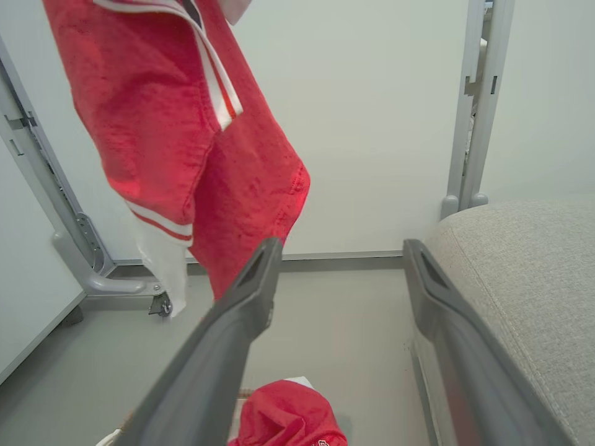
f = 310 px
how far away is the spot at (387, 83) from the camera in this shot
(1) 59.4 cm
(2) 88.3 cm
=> (1)
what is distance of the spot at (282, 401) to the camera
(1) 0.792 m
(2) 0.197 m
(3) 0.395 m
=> (3)
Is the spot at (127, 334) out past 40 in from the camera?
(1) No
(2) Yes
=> (1)
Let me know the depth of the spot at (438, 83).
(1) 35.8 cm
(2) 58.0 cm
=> (2)
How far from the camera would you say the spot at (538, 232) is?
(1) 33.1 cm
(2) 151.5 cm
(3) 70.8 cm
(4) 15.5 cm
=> (1)
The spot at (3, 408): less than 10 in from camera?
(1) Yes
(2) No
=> (2)
